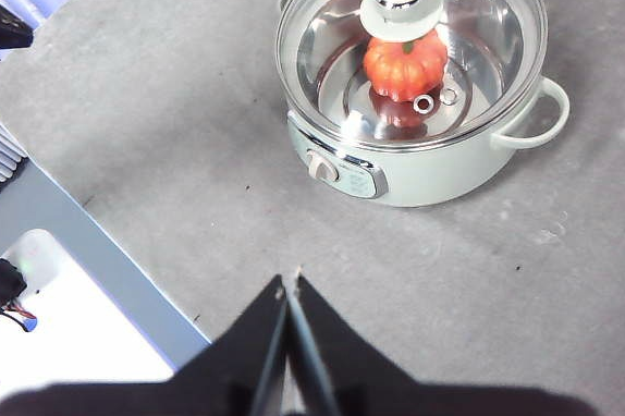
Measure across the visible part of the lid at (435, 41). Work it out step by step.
Actual size ≈ 24.0 cm
Edges: (278, 41), (544, 41)
Apparent size = 544 − 278 = 266 px
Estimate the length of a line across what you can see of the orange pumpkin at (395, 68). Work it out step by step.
Actual size ≈ 7.7 cm
Edges: (366, 73), (445, 62)
Apparent size = √((445 − 366)² + (73 − 62)²) = 80 px
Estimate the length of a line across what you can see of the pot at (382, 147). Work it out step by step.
Actual size ≈ 22.7 cm
Edges: (287, 100), (546, 33)
Apparent size = √((546 − 287)² + (100 − 33)²) = 268 px
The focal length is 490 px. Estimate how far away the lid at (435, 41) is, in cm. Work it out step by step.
Depth = focal length × actual size ÷ apparent size = 490 × 24.0 ÷ 266 = 44.2 cm
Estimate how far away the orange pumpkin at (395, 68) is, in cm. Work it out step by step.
Depth = focal length × actual size ÷ apparent size = 490 × 7.7 ÷ 80 = 47.2 cm
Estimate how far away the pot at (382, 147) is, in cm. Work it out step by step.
Depth = focal length × actual size ÷ apparent size = 490 × 22.7 ÷ 268 = 41.5 cm
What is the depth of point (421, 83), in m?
0.483
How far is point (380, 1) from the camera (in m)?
0.402
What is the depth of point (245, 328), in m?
0.097
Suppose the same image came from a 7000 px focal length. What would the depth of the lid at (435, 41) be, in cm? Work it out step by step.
Depth = focal length × actual size ÷ apparent size = 7000 × 24.0 ÷ 266 = 631.6 cm
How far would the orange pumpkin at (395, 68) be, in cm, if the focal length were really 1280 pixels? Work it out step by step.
Depth = focal length × actual size ÷ apparent size = 1280 × 7.7 ÷ 80 = 123.2 cm
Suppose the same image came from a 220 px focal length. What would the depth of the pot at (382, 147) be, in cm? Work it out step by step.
Depth = focal length × actual size ÷ apparent size = 220 × 22.7 ÷ 268 = 18.6 cm
